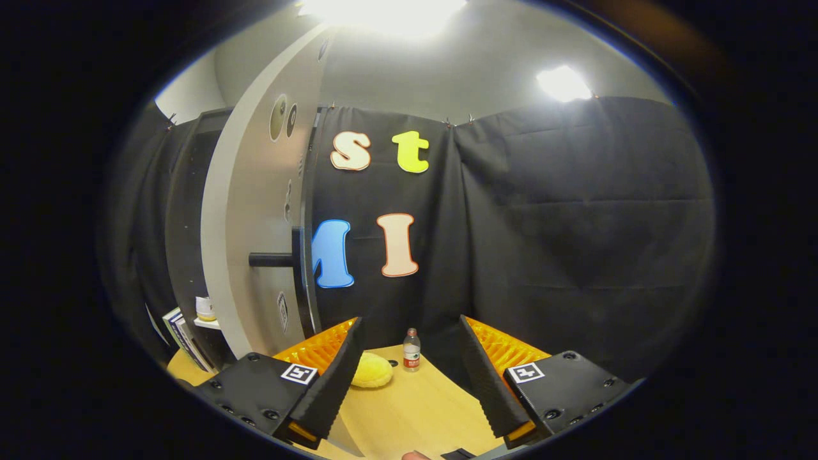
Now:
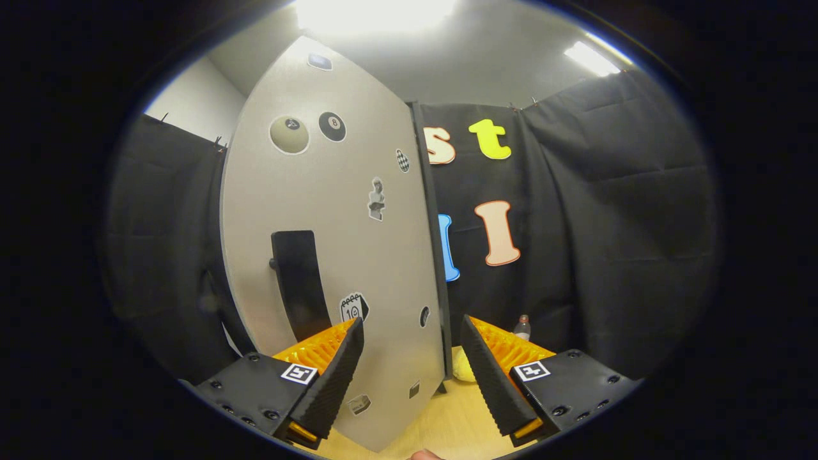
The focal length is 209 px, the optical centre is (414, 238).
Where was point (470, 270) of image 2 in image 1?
[363, 279]
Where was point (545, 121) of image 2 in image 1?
[473, 139]
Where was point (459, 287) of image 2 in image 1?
[352, 294]
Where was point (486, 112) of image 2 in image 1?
[417, 124]
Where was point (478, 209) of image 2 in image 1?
[380, 220]
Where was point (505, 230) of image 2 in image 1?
[405, 243]
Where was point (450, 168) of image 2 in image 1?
[361, 176]
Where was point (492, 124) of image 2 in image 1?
[417, 137]
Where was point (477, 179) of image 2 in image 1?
[385, 190]
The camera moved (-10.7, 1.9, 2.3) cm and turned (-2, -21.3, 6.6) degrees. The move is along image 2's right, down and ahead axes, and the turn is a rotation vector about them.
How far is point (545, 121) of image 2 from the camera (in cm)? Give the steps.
Same point in image 1: (473, 139)
Lens distortion: too large to triangulate
Depth: about 78.2 cm
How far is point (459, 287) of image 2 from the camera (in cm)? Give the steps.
Same point in image 1: (352, 294)
Lens distortion: too large to triangulate
Depth: about 91.4 cm
